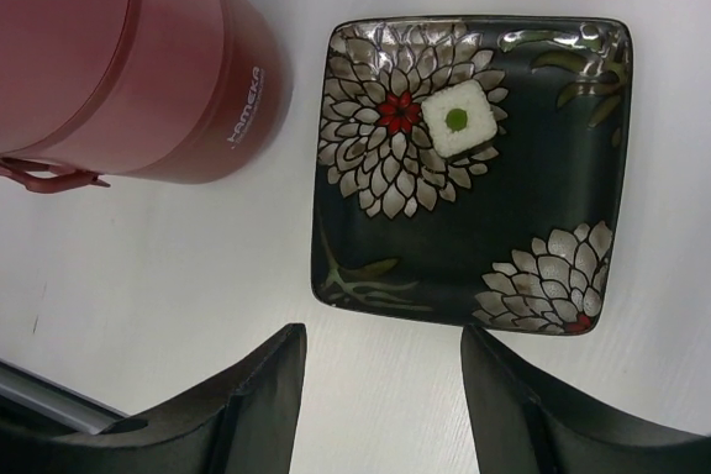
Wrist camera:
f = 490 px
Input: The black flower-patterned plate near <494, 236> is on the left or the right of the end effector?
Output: right
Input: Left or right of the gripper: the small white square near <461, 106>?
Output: right
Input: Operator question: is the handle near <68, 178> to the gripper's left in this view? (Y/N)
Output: Y
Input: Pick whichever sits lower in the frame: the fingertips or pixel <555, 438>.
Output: pixel <555, 438>
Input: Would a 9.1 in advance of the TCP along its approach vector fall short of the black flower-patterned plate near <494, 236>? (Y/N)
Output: N
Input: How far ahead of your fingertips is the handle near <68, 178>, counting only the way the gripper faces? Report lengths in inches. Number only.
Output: 5.3
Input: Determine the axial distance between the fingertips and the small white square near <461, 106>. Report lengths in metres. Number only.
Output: 0.189
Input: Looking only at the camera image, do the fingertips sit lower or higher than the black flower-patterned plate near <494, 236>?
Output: lower
